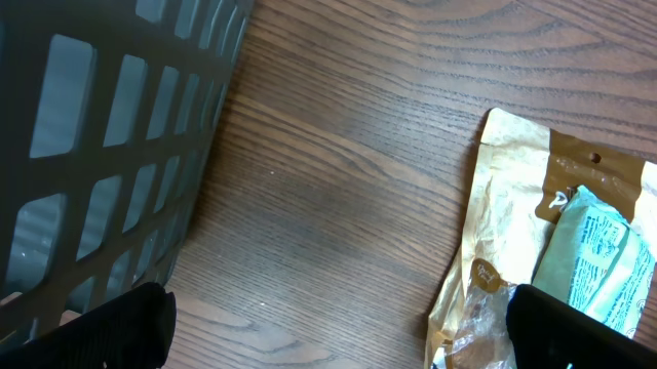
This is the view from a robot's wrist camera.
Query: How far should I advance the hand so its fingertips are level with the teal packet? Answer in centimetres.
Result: 8.2 cm
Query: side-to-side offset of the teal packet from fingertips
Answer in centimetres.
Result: Right by 15.7 cm
